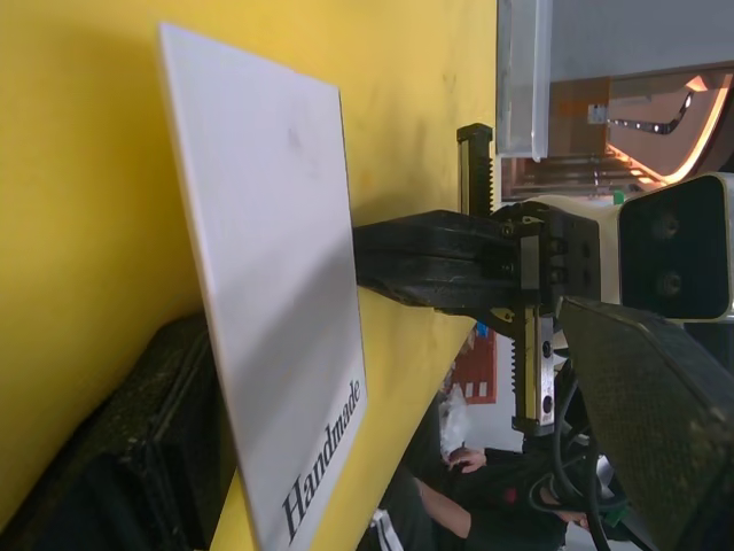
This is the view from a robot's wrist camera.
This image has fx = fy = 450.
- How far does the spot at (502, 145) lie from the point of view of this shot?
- Approximately 43.9 centimeters.
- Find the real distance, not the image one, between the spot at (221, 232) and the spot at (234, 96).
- About 2.0 centimeters, straight-line.
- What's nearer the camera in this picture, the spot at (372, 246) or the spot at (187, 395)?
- It's the spot at (187, 395).
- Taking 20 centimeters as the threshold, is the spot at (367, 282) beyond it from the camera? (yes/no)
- No.
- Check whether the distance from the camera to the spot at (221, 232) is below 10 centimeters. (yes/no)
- Yes.
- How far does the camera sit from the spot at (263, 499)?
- The spot at (263, 499) sits about 6.9 centimeters away.
